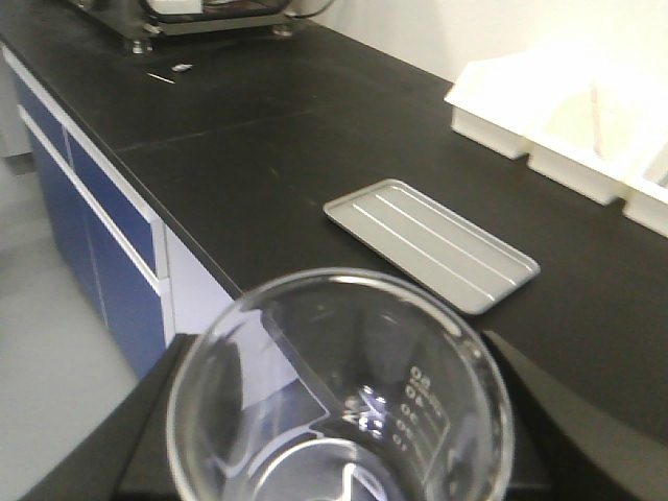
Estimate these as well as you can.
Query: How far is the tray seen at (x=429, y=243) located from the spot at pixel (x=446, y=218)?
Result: 7.0 cm
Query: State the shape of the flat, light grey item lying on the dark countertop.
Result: Rectangular with rounded corners
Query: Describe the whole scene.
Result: A long dark countertop runs through the view, with blue panels below it on the left and a grey floor beside it. A flat, light grey rectangular item lies on the counter, and white containers line the right side. A shiny, rounded, reflective object fills the bottom of the view, close to the camera.
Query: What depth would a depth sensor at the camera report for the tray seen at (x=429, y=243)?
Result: 66.5 cm
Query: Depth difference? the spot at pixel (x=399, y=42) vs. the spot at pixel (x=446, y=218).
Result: 49.9 cm
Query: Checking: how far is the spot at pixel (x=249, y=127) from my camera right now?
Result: 90.0 cm
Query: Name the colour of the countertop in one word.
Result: Black
